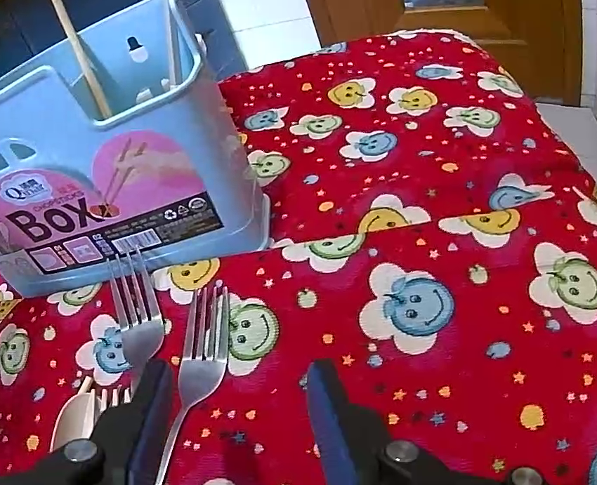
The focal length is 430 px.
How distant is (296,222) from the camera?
0.810ft

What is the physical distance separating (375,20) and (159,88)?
1.186m

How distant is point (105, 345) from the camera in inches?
8.01

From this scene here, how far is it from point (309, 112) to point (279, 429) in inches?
9.90

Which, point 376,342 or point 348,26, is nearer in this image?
point 376,342

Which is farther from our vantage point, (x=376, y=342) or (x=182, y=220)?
(x=182, y=220)

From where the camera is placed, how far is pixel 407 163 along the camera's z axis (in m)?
0.252

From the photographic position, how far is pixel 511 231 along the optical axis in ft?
0.581

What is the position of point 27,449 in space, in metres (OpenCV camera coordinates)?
(-0.132, 0.104, 0.165)

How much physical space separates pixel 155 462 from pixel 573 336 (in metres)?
0.151

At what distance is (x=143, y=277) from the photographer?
21.3 centimetres

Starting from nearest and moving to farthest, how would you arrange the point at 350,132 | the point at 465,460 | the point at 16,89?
the point at 465,460
the point at 16,89
the point at 350,132

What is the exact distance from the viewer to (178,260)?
0.749 feet

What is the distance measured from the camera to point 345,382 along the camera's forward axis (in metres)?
0.159

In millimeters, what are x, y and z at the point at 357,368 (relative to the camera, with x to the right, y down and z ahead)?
(24, 48, 162)

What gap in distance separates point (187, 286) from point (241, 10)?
1.353 metres

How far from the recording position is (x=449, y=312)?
0.164 meters

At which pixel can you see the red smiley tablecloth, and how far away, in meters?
(484, 335), 0.153 meters
